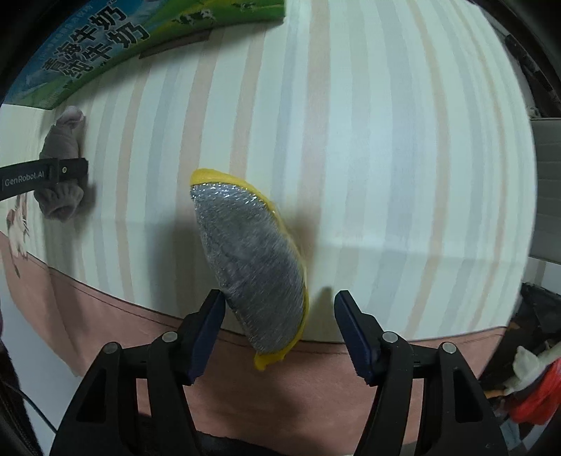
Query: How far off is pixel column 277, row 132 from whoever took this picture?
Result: 102 millimeters.
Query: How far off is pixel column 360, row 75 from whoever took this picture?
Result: 91 millimeters.
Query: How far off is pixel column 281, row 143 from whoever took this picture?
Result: 103 millimeters.
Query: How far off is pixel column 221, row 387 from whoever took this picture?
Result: 135 millimeters.
